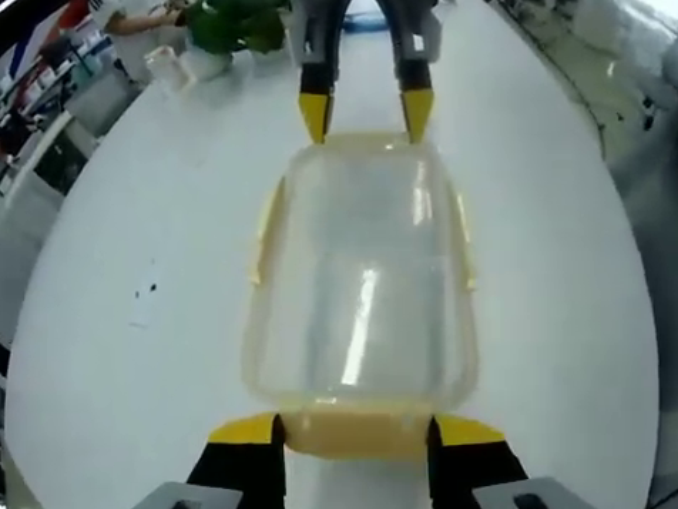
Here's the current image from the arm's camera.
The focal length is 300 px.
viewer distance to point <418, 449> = 98 mm
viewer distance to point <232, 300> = 297 mm
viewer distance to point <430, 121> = 368 mm
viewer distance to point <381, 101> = 410 mm
